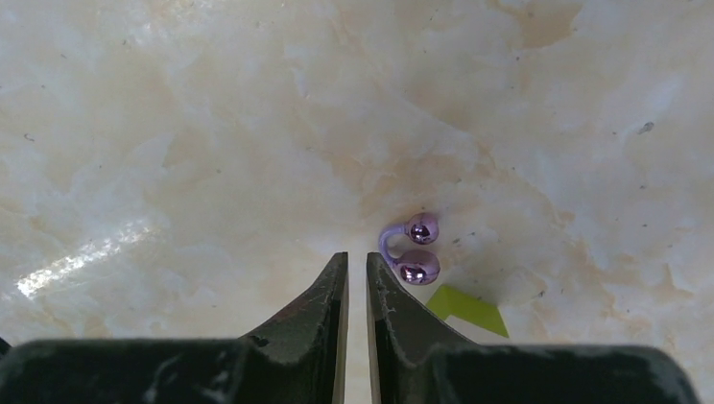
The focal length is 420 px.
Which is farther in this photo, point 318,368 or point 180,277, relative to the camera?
point 180,277

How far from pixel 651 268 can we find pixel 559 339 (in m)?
0.06

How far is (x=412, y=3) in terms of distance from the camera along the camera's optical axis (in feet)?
0.44

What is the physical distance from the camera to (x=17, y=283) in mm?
190

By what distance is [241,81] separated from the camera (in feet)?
0.48

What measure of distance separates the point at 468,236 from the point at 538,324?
0.217ft

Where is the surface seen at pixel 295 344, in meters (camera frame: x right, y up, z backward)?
(-0.011, -0.024, -0.071)

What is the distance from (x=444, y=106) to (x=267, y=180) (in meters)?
0.07

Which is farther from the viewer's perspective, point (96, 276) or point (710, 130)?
point (96, 276)

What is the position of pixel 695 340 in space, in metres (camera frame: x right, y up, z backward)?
(0.173, -0.071, -0.204)

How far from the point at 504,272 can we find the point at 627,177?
63 mm

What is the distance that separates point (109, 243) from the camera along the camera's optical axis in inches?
7.05

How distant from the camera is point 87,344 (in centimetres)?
3.4

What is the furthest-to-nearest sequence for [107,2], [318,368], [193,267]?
1. [193,267]
2. [107,2]
3. [318,368]

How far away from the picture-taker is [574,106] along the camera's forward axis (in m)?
0.15

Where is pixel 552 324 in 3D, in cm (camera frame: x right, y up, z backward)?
(9.6, -6.0, -20.0)

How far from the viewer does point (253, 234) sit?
0.18 m

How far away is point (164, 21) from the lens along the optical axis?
137 millimetres

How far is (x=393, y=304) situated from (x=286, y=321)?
0.03 metres

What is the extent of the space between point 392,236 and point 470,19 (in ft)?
0.29

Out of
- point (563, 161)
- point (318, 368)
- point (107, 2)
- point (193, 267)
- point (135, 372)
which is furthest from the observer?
point (193, 267)

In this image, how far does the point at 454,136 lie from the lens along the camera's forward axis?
0.15m

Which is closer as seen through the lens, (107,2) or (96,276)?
(107,2)
